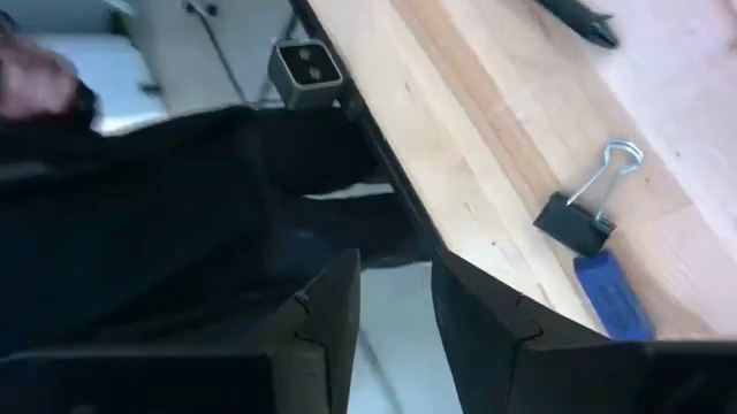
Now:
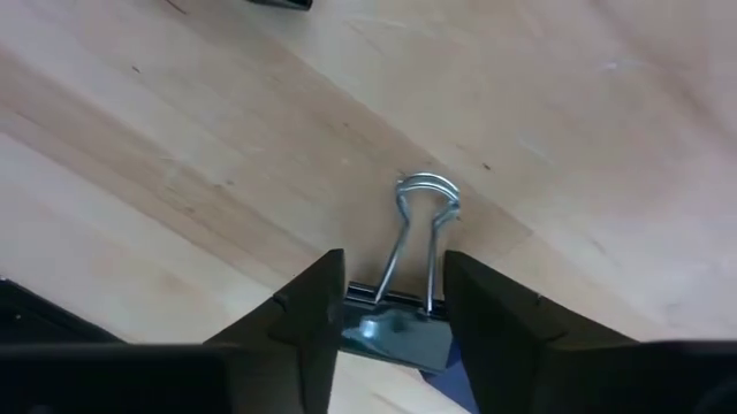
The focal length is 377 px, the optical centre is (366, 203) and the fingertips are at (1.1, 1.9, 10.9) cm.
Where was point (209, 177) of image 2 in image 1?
[517, 115]
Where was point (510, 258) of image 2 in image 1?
[667, 218]
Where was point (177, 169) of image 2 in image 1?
[504, 107]
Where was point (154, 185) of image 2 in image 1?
[487, 112]
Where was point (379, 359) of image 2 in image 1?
[559, 241]
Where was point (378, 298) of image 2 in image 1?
[568, 204]
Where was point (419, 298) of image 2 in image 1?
[592, 212]
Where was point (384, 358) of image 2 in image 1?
[562, 241]
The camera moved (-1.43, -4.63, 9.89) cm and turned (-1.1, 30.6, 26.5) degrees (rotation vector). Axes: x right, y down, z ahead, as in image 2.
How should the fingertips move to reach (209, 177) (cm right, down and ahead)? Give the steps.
Match in image 1: (517, 115)
Lens distortion: small
With the camera's turn undone = (517, 115) rotated by (1.1, -30.6, -26.5) degrees = (260, 100)
Shift in y = 100 − 177 = -77 px
Pixels from centre = 100 − 203 = -103 px
Depth = (focal length × move down − pixels from centre × move ahead) / shift = (377 × (-4.63) − (-103) × 9.89) / (-77) = (-1745.51 − (-1018.67)) / (-77) = -726.84 / (-77) = 9.4 cm
Right of the camera = (x − centre x) × depth / focal length = (209 − 366) × 9.4 / 377 = -3.9 cm
Down from the camera = (y − centre y) × depth / focal length = (177 − 203) × 9.4 / 377 = -0.6 cm
Offset = (right, down, depth) − fingertips = (-3.9, -0.6, 9.4) − (1.1, 1.9, 10.9) = (-5.0, -2.5, -1.5) cm
Would the fingertips close on that exact spot? no
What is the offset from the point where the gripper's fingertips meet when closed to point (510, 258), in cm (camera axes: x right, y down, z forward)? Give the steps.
Match in image 1: (667, 218)
Lens distortion: small
With the camera's turn undone = (667, 218) rotated by (1.1, -30.6, -26.5) degrees = (405, 141)
Shift in y = 141 − 258 = -117 px
Pixels from centre = 141 − 203 = -62 px
Depth = (focal length × move down − pixels from centre × move ahead) / shift = (377 × (-4.63) − (-62) × 9.89) / (-117) = (-1745.51 − (-613.18)) / (-117) = -1132.33 / (-117) = 9.7 cm
Right of the camera = (x − centre x) × depth / focal length = (510 − 366) × 9.7 / 377 = 3.7 cm
Down from the camera = (y − centre y) × depth / focal length = (258 − 203) × 9.7 / 377 = 1.4 cm
Offset = (right, down, depth) − fingertips = (3.7, 1.4, 9.7) − (1.1, 1.9, 10.9) = (2.6, -0.5, -1.2) cm
Would the fingertips close on that exact spot? maybe
